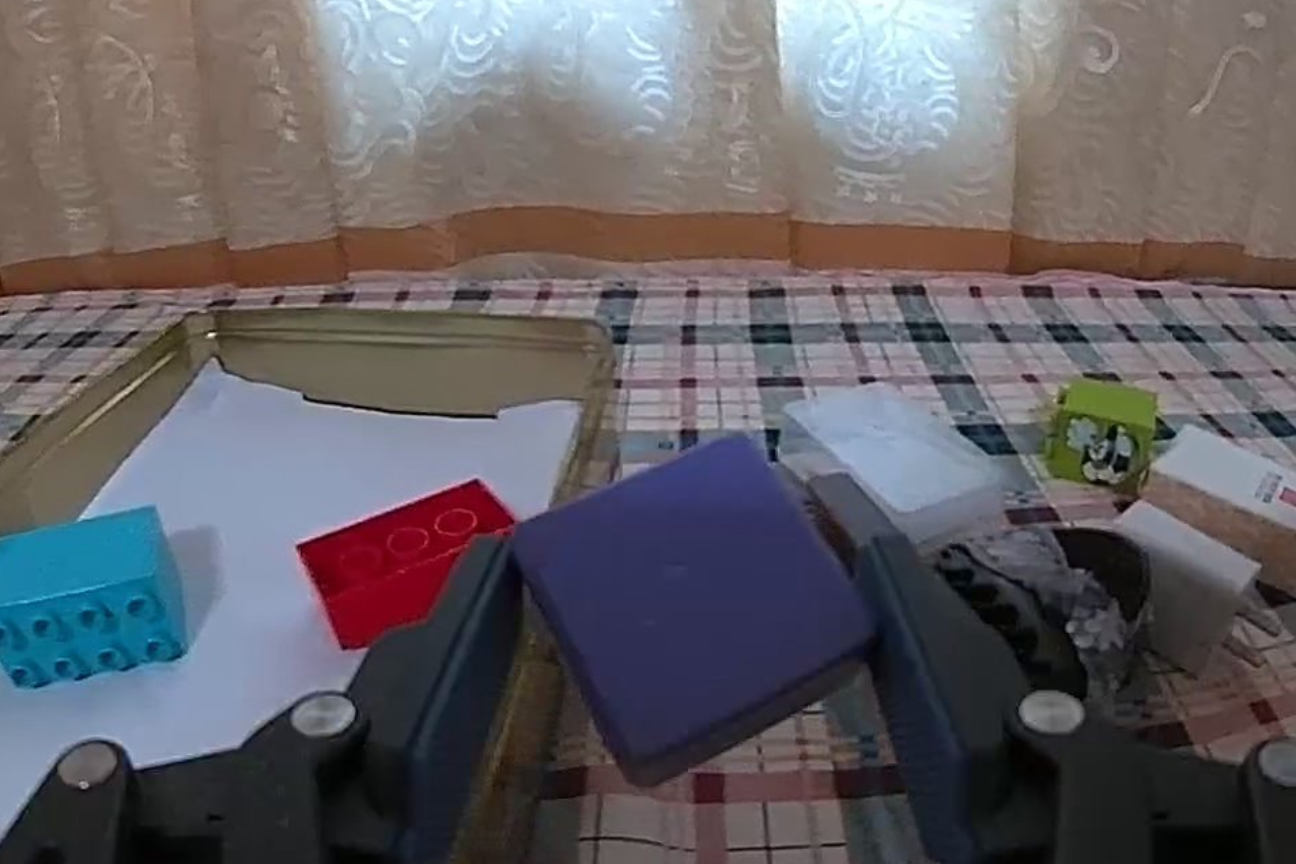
**Grasp planning: width of the purple box at x=698, y=607?**
0.038 meters

**the depth at the blue brick at x=71, y=602?**
0.178 meters

**What distance separates the purple box at x=698, y=607 from the camera?**
0.104 meters

